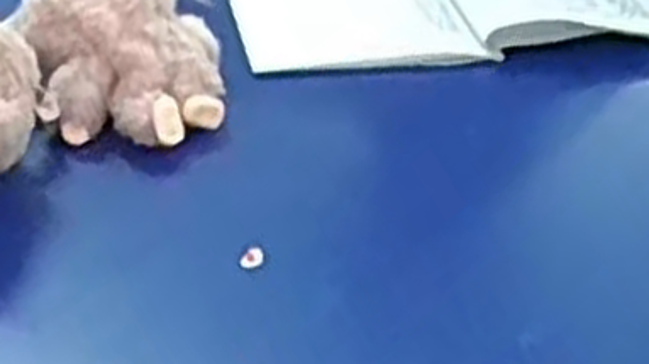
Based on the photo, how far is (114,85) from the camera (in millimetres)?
666

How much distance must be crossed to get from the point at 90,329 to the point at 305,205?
0.12 metres

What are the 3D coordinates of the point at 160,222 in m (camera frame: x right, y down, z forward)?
(-0.076, 0.019, 0.622)

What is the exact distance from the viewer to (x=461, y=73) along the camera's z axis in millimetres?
744

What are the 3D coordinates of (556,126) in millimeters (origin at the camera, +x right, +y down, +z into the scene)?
(129, -31, 751)

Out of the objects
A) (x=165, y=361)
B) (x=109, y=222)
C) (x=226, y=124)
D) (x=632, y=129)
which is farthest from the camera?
(x=632, y=129)

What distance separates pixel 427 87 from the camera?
730 mm

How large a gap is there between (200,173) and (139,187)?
31 mm

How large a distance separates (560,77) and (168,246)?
26.9 cm

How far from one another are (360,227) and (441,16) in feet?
0.65

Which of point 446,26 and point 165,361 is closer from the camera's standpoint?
point 165,361

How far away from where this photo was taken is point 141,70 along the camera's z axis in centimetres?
66.6

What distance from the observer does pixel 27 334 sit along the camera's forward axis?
56.2 cm

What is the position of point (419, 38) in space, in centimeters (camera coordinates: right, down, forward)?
(5.4, -8.1, 76.3)

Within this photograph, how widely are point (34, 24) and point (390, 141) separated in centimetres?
18.8

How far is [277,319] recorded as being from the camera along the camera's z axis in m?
0.58

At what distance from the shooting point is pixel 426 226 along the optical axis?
0.64m

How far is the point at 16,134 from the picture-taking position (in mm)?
597

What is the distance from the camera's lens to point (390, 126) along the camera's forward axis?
696 millimetres

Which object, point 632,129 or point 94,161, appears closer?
point 94,161

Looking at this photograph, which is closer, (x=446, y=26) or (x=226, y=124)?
(x=226, y=124)

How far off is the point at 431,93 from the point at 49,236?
22.7 cm

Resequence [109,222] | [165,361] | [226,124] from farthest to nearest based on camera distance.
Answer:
[226,124], [109,222], [165,361]
